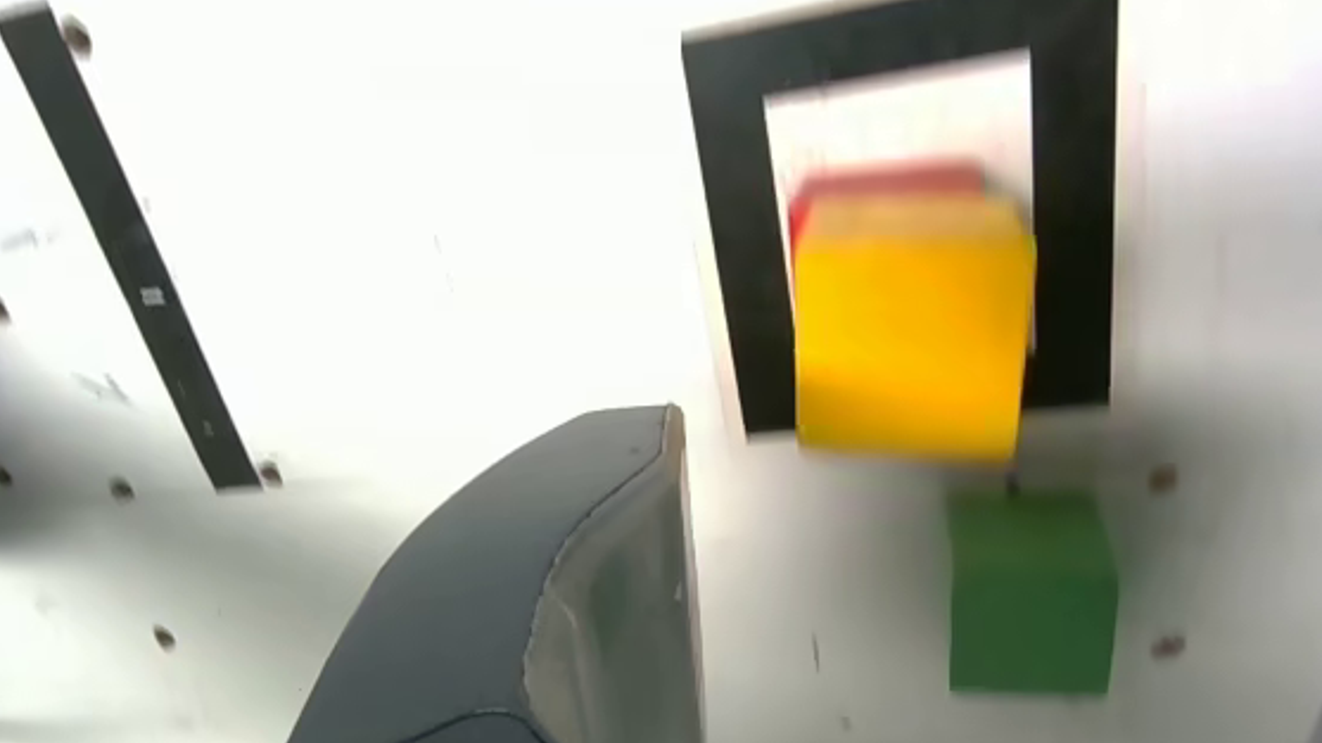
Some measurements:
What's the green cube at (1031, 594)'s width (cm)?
4 cm
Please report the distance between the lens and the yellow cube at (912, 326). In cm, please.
Its depth is about 16 cm.
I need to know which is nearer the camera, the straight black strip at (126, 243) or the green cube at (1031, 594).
Looks like the green cube.
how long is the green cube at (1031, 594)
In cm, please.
around 6 cm
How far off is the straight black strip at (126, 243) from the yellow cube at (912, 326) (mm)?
Just about 245 mm.
